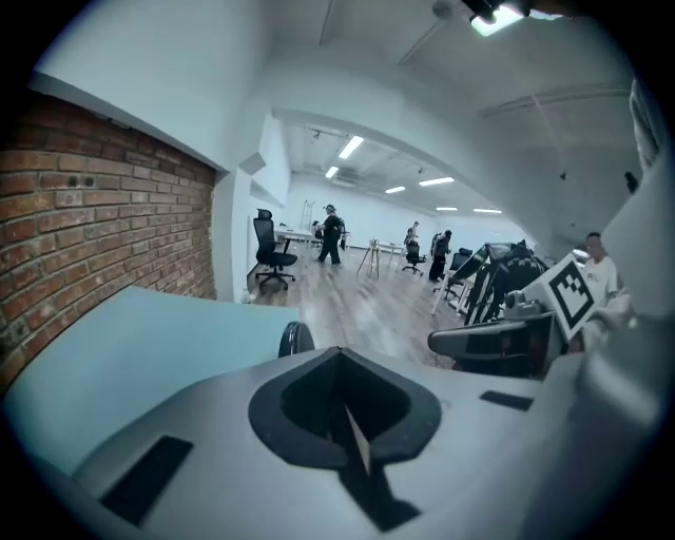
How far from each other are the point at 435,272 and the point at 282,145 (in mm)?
5021

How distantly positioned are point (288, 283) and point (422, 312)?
2.272m

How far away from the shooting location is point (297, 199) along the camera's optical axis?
560.8 centimetres

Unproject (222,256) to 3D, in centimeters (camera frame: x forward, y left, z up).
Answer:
(129.4, 105.6, 12.0)

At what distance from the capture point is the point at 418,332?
182.1 centimetres

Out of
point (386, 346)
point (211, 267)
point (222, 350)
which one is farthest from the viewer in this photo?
point (386, 346)

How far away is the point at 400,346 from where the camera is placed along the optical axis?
1541 mm

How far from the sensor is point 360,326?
1.802 m

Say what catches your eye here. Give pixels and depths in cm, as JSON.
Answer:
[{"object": "chair", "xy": [274, 257], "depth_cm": 235.8}]

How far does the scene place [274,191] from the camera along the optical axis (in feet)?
10.231

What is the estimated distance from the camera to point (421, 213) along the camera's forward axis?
6105 millimetres

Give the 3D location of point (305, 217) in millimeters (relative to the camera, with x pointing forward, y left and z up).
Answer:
(5842, 1166, 1979)

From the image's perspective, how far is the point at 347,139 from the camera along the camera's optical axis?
2.946 m

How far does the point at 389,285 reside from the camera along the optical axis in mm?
3413

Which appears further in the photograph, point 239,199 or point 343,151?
point 343,151

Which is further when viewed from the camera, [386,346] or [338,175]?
[338,175]

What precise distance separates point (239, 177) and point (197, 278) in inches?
37.41

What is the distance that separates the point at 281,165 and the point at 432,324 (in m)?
4.415
